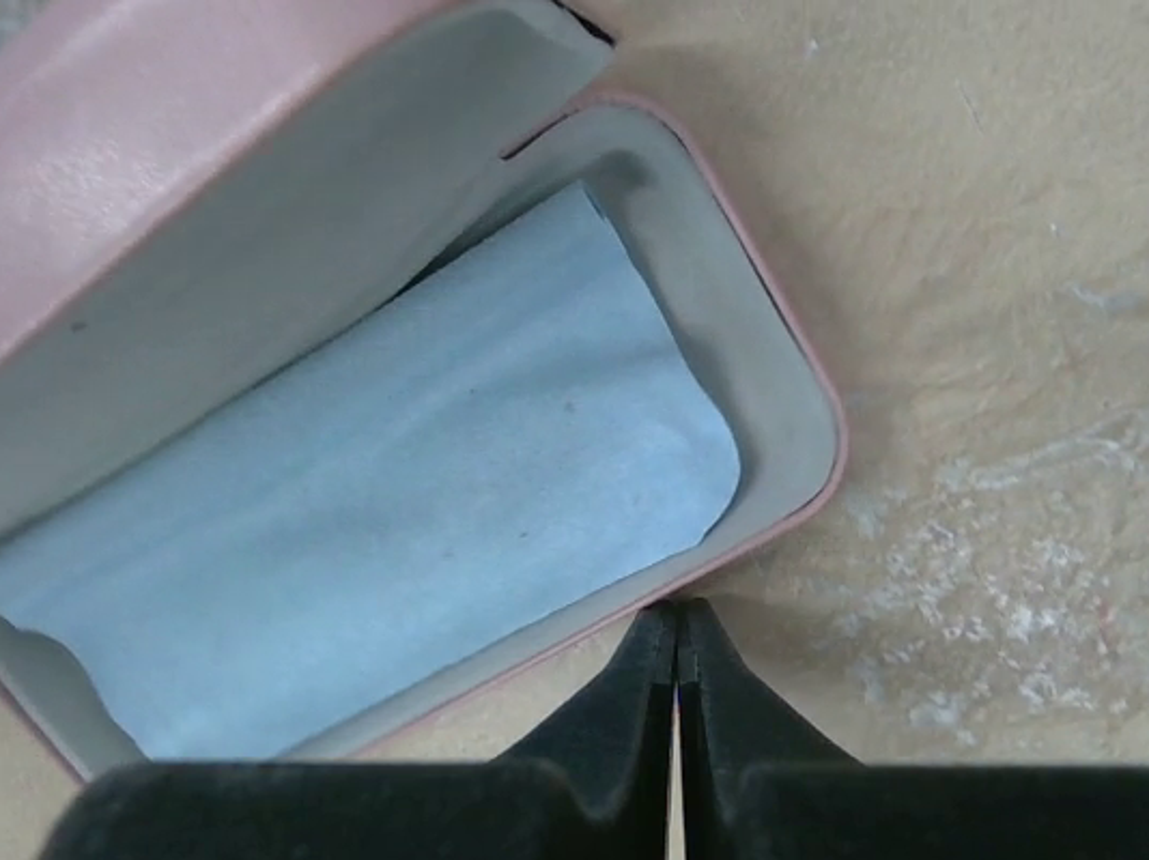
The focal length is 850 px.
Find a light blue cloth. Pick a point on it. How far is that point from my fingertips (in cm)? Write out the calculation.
Where the fingertips would meet: pixel (676, 617), depth: about 15.0 cm
Light blue cloth: pixel (508, 441), depth: about 14.5 cm
Ahead = object depth - fingertip depth = 14.5 - 15.0 = -0.5 cm
Right of the fingertips: about -2.9 cm
Down from the fingertips: about -3.1 cm
Distance = sqrt(ahead^2 + right^2 + down^2) = sqrt((-0.5)^2 + (-2.9)^2 + (-3.1)^2) = 4.3 cm
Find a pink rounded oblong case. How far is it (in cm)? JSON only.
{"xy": [218, 177], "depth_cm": 9.3}
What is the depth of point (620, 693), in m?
0.099
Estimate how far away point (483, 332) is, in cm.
13.9
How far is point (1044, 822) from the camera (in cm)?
3.3
